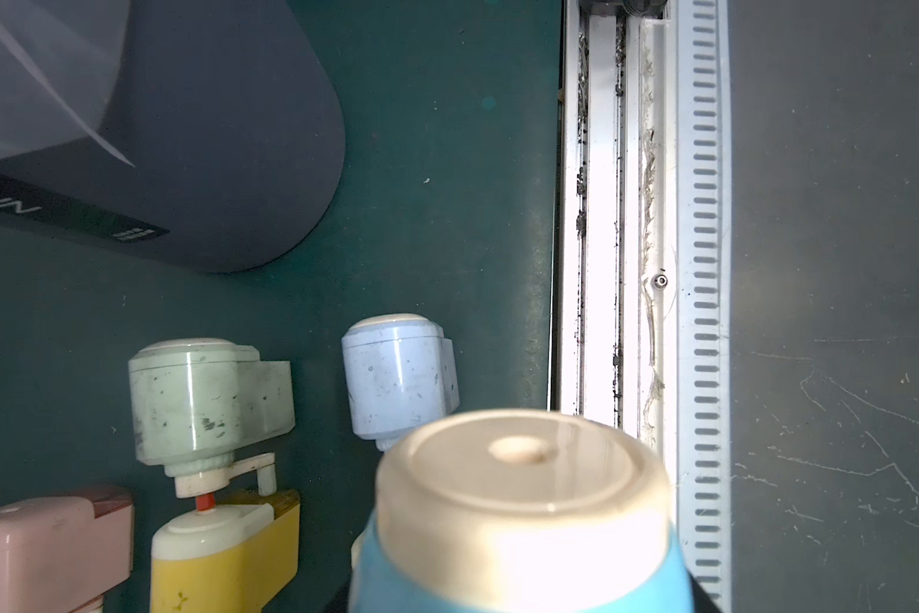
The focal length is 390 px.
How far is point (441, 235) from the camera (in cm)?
30.9
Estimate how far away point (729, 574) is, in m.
0.287
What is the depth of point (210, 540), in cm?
21.8
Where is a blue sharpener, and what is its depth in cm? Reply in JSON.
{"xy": [518, 535], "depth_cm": 5.4}
